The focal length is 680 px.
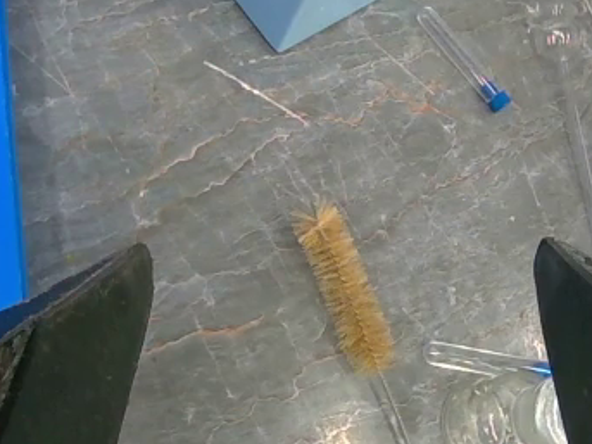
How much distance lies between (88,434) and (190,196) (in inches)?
9.82

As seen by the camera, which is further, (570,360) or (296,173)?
(296,173)

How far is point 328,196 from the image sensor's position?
1.257 ft

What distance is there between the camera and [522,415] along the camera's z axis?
0.298m

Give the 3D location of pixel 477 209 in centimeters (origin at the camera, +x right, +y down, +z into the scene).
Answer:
(11.0, -0.7, 40.5)

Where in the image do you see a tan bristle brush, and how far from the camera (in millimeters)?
[346, 285], 352 millimeters

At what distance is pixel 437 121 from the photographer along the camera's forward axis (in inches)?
16.42

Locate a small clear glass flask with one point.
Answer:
(504,420)

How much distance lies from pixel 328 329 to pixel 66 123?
17.4 centimetres

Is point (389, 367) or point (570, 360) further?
point (389, 367)

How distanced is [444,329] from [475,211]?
7.6 cm

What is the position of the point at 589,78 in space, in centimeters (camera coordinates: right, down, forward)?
(20.9, -10.2, 46.1)

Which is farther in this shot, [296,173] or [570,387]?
[296,173]

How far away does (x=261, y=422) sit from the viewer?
1.113 feet

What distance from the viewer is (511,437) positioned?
0.312 m

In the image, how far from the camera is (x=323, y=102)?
400mm

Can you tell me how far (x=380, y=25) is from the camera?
1.404 feet

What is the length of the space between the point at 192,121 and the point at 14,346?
0.290 metres

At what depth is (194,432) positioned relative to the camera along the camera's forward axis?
0.331 metres
